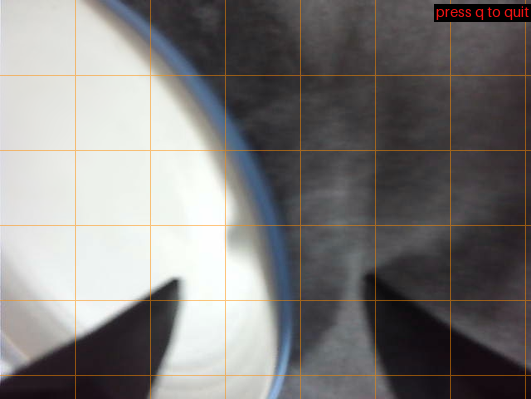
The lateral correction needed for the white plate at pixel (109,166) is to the left.
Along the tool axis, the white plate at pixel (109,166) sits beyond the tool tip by 1.6 in.
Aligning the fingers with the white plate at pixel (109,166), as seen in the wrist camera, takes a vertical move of 1.2 in up.
